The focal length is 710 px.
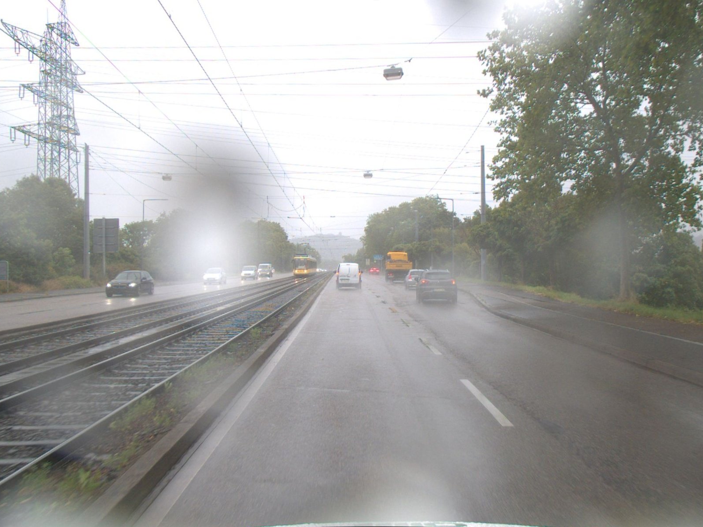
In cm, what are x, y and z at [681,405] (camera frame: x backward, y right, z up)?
(-828, 390, -160)

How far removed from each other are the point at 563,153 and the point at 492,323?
222 inches

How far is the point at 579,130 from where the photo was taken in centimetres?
2182

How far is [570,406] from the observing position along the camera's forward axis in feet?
27.1

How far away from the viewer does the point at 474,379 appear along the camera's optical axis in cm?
1028

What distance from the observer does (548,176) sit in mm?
22178

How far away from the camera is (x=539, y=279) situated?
49.1 meters

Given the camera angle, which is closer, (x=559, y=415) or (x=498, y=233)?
(x=559, y=415)

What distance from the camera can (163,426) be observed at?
278 inches

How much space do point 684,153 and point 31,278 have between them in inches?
1651

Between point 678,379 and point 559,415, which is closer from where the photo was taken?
point 559,415

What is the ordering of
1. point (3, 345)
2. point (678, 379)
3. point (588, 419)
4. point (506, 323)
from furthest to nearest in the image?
point (506, 323)
point (3, 345)
point (678, 379)
point (588, 419)

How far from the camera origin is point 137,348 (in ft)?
49.9

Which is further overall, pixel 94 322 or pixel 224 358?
pixel 94 322

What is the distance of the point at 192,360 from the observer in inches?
533

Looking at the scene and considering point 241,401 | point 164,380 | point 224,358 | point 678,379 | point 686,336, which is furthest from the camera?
point 686,336

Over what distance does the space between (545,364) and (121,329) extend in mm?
14096

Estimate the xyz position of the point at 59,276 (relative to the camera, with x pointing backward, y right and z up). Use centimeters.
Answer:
(-5810, -2358, -99)

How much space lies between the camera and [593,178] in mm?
23364

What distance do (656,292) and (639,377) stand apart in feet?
116

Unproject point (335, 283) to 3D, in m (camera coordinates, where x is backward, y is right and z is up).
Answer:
(-47.88, -1.05, -1.30)

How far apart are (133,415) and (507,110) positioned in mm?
20458

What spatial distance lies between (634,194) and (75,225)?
6072cm
